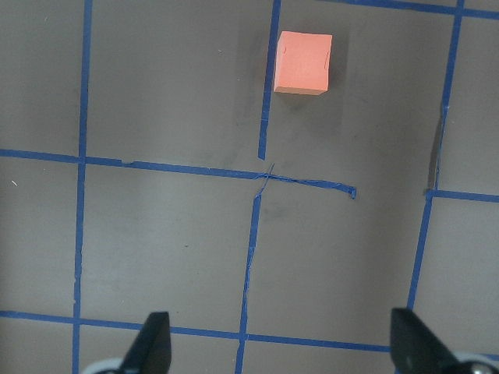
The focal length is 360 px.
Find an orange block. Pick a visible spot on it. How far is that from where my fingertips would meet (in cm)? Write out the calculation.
Where the fingertips would meet: pixel (277, 317), depth ≈ 16.0 cm
Orange block: pixel (302, 62), depth ≈ 42.1 cm
Ahead = object depth − fingertip depth = 42.1 − 16.0 = 26.1 cm
Right of the fingertips ≈ 4.7 cm
Down from the fingertips ≈ -20.2 cm
Total distance = √(ahead² + right² + down²) = √(26.1² + 4.7² + (-20.2)²) = 33.3 cm
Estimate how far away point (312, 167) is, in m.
0.499
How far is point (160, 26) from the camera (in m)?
0.472
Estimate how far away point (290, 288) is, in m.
0.526
